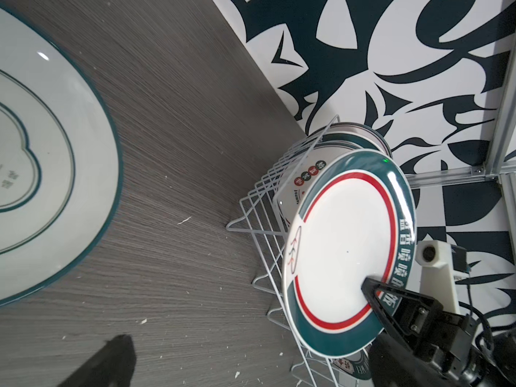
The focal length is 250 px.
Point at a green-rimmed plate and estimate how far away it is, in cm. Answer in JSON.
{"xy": [350, 240], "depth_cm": 27.4}
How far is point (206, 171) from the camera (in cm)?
35.4
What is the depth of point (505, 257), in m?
0.667
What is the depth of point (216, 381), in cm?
34.1
